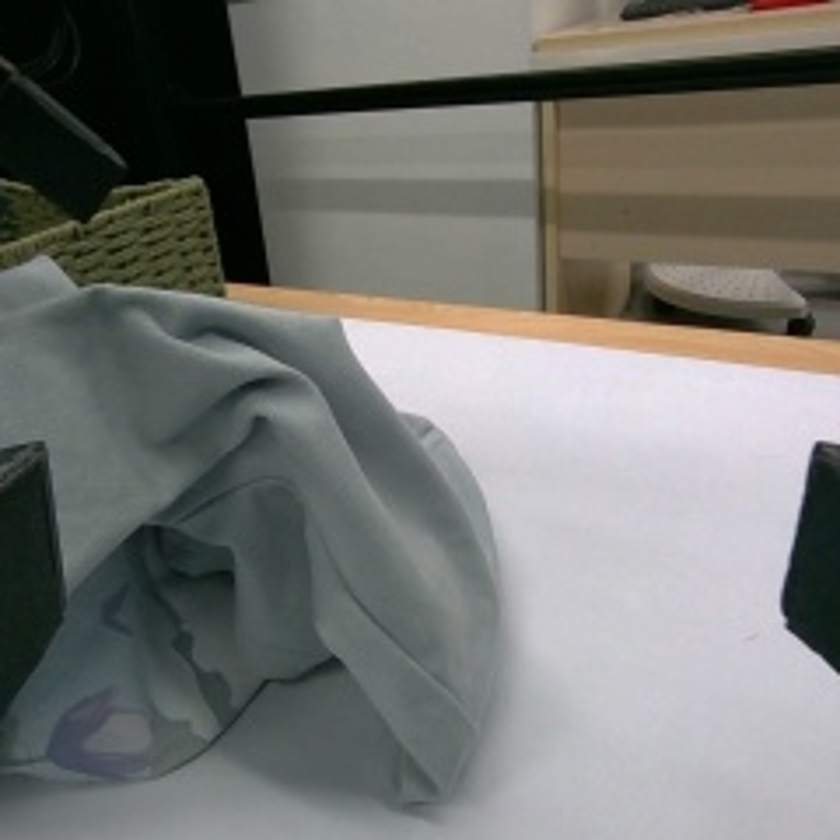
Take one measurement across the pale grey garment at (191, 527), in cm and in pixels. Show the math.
Actual size ≈ 15.0 cm
Edge pixels: (176, 763), (207, 298)
Apparent size = sqrt((207 - 176)^2 + (763 - 298)^2) = 466 px
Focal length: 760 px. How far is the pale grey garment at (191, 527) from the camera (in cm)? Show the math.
Distance from the camera = focal length * actual size / apparent size = 760 * 15.0 / 466 = 24.5 cm
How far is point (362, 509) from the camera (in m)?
0.217
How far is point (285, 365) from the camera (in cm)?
23.2
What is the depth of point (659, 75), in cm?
103.8
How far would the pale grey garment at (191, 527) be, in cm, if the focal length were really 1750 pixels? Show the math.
Distance from the camera = focal length * actual size / apparent size = 1750 * 15.0 / 466 = 56.3 cm
